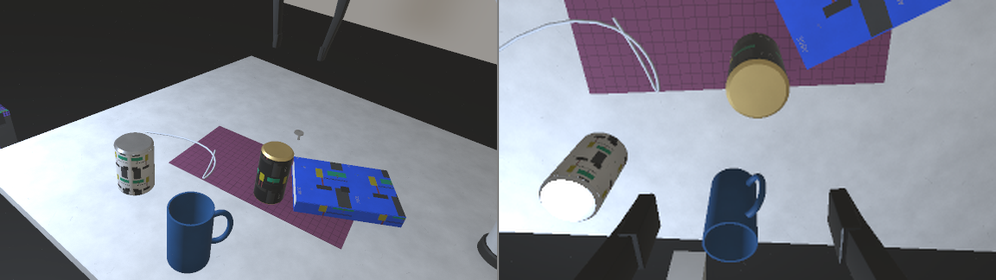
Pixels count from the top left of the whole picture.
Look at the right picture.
Estimate depth: the mug located at x=733, y=208. -> 45 cm
Find the depth of the can located at x=756, y=77. -> 32 cm
How far is the surface at x=840, y=141 from where the picture was taken? -> 50 cm
